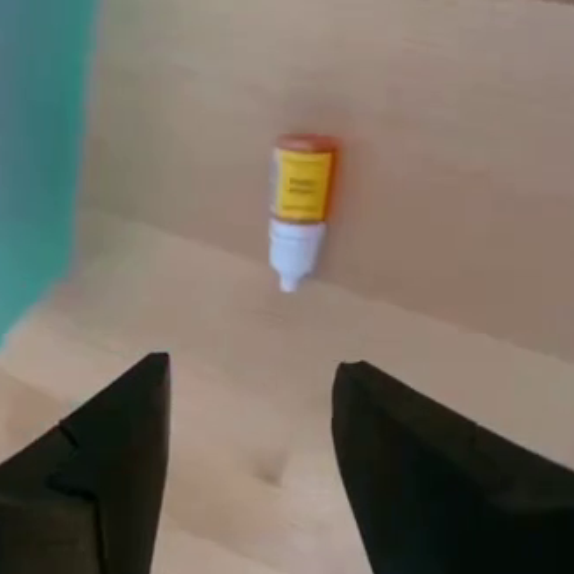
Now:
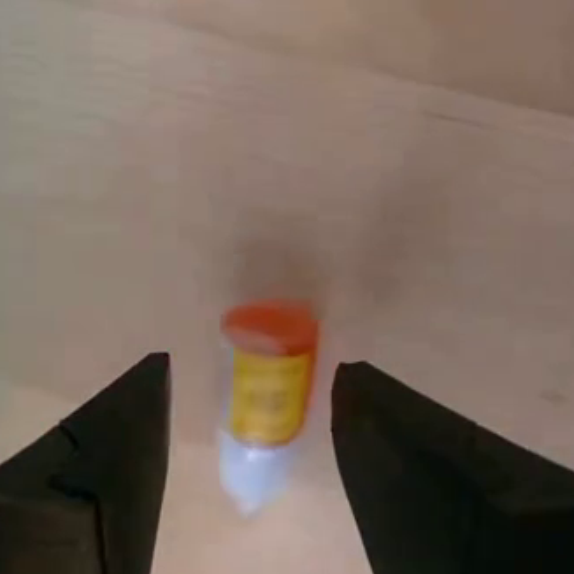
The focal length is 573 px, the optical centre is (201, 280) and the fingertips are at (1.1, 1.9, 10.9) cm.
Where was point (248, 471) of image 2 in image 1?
[290, 249]
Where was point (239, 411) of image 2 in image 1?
[284, 196]
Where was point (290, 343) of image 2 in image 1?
[320, 146]
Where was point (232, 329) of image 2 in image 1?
[281, 140]
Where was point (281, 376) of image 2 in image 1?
[313, 168]
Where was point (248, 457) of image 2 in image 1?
[290, 232]
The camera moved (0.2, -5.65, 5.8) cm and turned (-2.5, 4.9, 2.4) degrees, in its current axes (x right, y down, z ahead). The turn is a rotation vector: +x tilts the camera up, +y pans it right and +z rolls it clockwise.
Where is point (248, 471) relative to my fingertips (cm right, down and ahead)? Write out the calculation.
Match in image 1: (290, 249)
Lens distortion: small
Without the rotation = (290, 249) rotated by (2.5, -4.9, -2.4) degrees = (239, 222)
Parallax in y = 222 - 471 = -249 px
Pixels from centre = 222 - 280 = -58 px
Depth = (focal length × move down - pixels from centre × move ahead) / parallax = (573 × (-5.65) - (-58) × 5.8) / (-249) = (-3237.45 - (-336.4)) / (-249) = -2901.05 / (-249) = 11.7 cm
Right of the camera = (x - centre x) × depth / focal length = (248 - 201) × 11.7 / 573 = 1.0 cm
Down from the camera = (y - centre y) × depth / focal length = (471 - 280) × 11.7 / 573 = 3.9 cm
From the fingertips = (right, down, depth) - fingertips = (1.0, 3.9, 11.7) - (1.1, 1.9, 10.9) = (-0.1, 2.0, 0.8) cm
Between the fingers? no
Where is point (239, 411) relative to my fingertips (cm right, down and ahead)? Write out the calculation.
Match in image 1: (284, 196)
Lens distortion: small
Without the rotation = (284, 196) rotated by (2.5, -4.9, -2.4) degrees = (231, 169)
Parallax in y = 169 - 411 = -242 px
Pixels from centre = 169 - 280 = -111 px
Depth = (focal length × move down - pixels from centre × move ahead) / parallax = (573 × (-5.65) - (-111) × 5.8) / (-242) = (-3237.45 - (-643.8)) / (-242) = -2593.65 / (-242) = 10.7 cm
Right of the camera = (x - centre x) × depth / focal length = (239 - 201) × 10.7 / 573 = 0.7 cm
Down from the camera = (y - centre y) × depth / focal length = (411 - 280) × 10.7 / 573 = 2.4 cm
From the fingertips = (right, down, depth) - fingertips = (0.7, 2.4, 10.7) - (1.1, 1.9, 10.9) = (-0.4, 0.5, -0.2) cm
Between the fingers? yes
